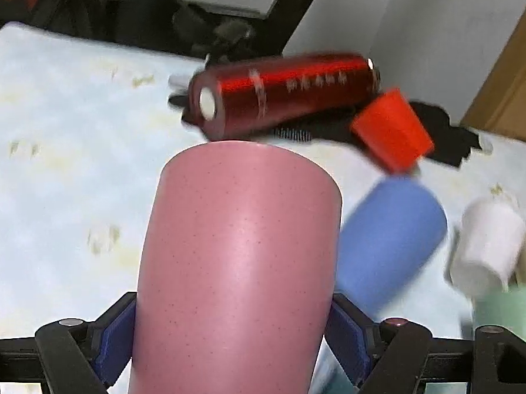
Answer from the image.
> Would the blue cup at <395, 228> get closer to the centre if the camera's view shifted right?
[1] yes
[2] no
[1] yes
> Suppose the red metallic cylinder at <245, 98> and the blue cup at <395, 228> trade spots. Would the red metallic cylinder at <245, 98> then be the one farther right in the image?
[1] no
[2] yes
[2] yes
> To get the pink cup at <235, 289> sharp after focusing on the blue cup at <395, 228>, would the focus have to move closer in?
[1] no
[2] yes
[2] yes
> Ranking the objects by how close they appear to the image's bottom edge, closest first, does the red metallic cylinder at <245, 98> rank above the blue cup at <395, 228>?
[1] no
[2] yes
[1] no
